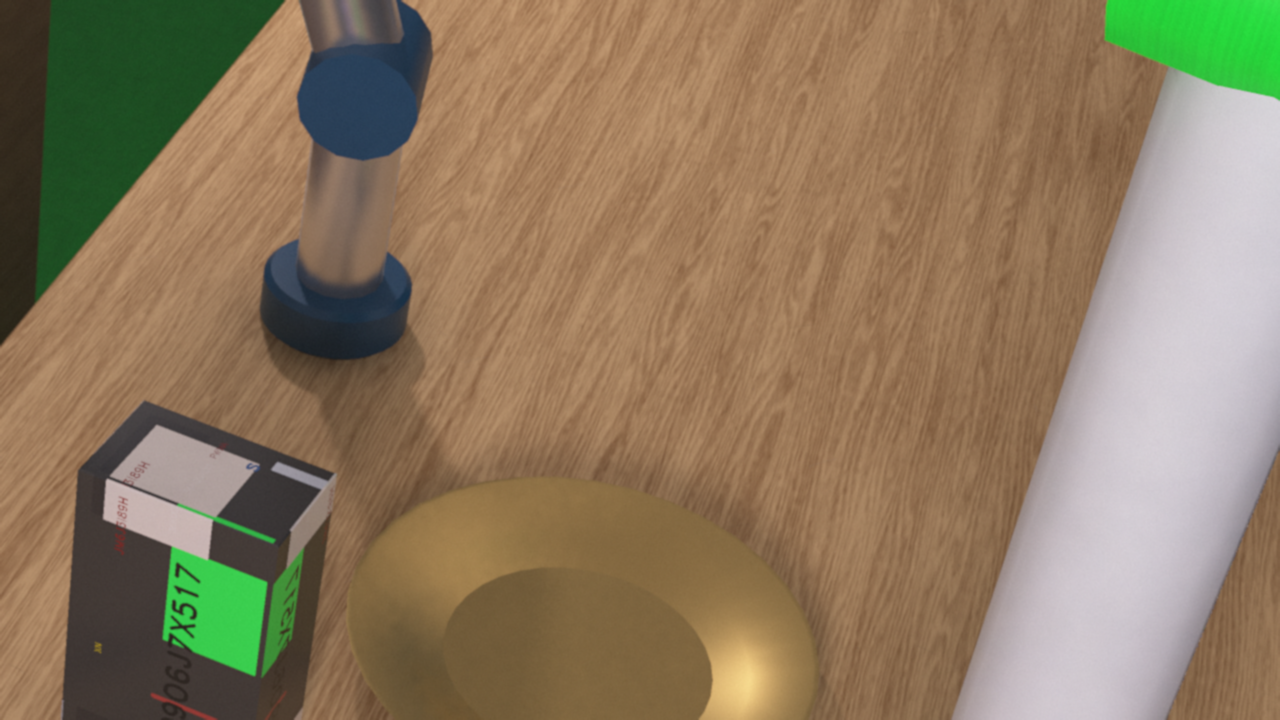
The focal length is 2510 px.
Operator: Estimate the camera's range to pixel [718, 647]. A rough figure will do.
Robot: 136 centimetres
Operator: Tell me the distance from the viewpoint to pixel [890, 520]. A rough figure will do.
Robot: 149 centimetres
Operator: Quick one: depth of pixel [1190, 227]? A rough figure will do.
Robot: 78 centimetres
Operator: is pixel [915, 589] closer than 90 centimetres to the camera
Robot: No
Operator: Figure out whether pixel [671, 70] or pixel [531, 623] is nearer the camera.
Robot: Pixel [531, 623]
Operator: Calculate the distance from pixel [915, 589] to pixel [718, 647]. A rough figure will do.
Robot: 14 centimetres
Operator: How far apart are pixel [890, 520] and pixel [671, 70] in real space, point to point? A rough figure will do.
Robot: 51 centimetres
